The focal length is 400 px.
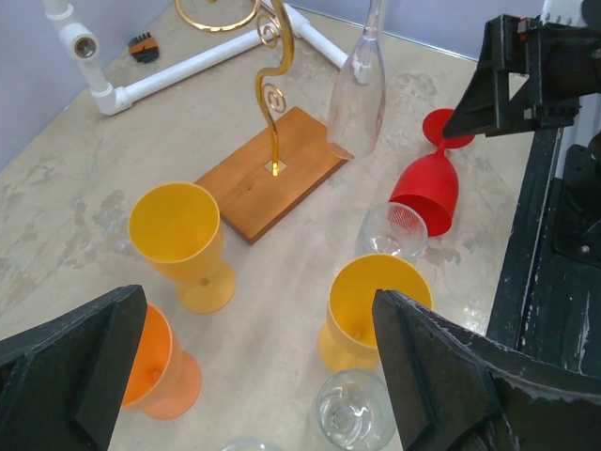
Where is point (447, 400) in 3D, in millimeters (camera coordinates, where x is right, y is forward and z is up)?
(31, 86, -37)

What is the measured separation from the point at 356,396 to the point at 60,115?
60.6 cm

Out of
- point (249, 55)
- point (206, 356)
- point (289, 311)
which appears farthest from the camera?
point (249, 55)

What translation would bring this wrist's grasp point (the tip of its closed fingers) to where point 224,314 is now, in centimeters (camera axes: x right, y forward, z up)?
(-7.6, 33.6, -8.2)

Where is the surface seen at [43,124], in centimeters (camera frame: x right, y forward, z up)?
(-40.6, 61.1, 15.9)

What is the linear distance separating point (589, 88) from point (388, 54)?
1.377 ft

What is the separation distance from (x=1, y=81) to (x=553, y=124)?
67.7 centimetres

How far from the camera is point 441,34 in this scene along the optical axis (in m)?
0.769

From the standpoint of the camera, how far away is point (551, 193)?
593 mm

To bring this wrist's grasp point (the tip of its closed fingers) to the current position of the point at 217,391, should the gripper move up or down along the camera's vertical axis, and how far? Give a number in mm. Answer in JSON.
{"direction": "down", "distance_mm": 159}

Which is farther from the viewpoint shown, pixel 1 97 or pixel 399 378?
pixel 1 97

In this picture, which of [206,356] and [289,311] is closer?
[206,356]

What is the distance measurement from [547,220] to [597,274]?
0.295ft

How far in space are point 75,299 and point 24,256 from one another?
10.1cm

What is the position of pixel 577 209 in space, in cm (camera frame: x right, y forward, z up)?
(37.6, 56.7, 2.2)

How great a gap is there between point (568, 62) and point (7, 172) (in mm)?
699

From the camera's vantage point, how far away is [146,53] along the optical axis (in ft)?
2.278

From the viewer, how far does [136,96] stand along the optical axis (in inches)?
24.90

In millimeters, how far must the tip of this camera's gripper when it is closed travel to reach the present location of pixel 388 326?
48

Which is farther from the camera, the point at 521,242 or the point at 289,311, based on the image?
the point at 521,242

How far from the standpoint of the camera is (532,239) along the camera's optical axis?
0.558 metres

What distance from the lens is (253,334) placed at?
474mm

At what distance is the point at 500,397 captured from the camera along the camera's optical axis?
6.6 cm

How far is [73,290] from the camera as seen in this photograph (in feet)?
1.596

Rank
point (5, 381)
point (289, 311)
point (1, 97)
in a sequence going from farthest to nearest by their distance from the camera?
point (1, 97), point (289, 311), point (5, 381)

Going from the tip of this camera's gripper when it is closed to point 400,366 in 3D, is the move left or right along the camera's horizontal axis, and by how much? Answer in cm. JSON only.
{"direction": "right", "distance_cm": 4.5}

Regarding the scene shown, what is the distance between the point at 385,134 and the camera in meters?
0.637
